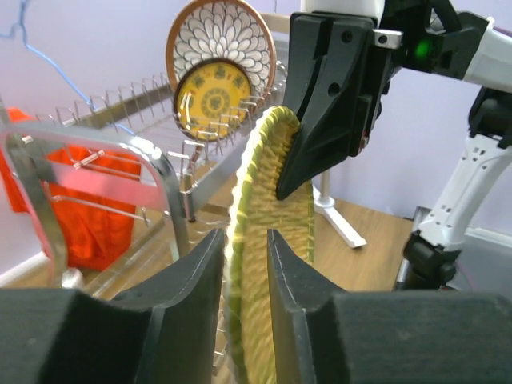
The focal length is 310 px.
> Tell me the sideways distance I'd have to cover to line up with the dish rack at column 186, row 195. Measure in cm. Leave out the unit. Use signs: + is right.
-5.9
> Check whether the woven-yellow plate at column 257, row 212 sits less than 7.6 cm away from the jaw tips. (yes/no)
Yes.
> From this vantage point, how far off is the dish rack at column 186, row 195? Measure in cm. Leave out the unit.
28.4
